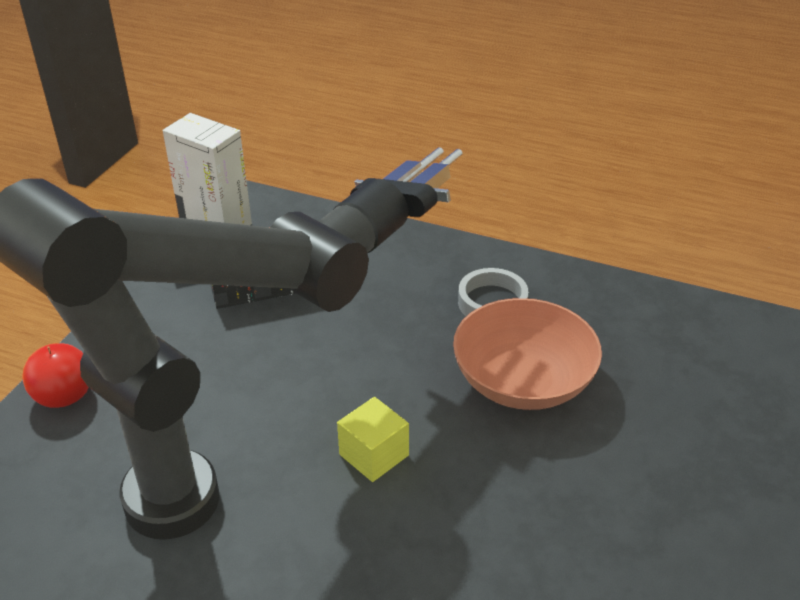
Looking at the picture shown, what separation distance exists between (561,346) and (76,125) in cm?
190.0

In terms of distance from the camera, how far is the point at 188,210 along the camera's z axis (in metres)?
1.42

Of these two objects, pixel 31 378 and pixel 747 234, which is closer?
pixel 31 378

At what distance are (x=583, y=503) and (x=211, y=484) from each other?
40.5 cm

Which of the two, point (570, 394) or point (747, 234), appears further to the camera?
point (747, 234)

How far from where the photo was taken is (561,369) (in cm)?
120.0

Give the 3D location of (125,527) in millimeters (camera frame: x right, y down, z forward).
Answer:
(-295, 244, 1027)

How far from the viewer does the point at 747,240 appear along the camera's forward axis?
2568mm

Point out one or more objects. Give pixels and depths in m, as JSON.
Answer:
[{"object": "block", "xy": [373, 438], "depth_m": 1.047}, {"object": "box", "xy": [207, 170], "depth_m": 1.343}]

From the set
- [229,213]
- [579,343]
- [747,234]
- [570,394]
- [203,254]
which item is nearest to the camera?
[203,254]

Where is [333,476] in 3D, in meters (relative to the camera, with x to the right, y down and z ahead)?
(-0.075, 0.199, 1.079)

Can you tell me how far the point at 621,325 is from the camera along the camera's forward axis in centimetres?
127.2

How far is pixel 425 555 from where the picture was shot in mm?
999

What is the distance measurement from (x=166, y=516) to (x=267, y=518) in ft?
0.35

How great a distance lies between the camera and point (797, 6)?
12.226 ft

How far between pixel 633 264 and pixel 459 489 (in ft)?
5.10

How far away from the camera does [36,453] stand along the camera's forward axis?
110.7cm

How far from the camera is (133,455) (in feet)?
3.17
